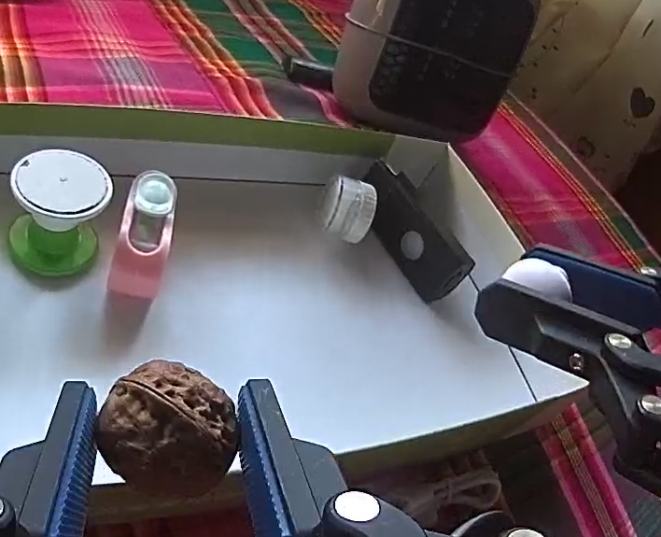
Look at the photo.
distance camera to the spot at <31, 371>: 6.1 inches
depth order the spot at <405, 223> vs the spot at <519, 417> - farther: The spot at <405, 223>
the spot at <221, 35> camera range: 14.6 inches
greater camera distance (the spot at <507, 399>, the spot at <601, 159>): The spot at <601, 159>
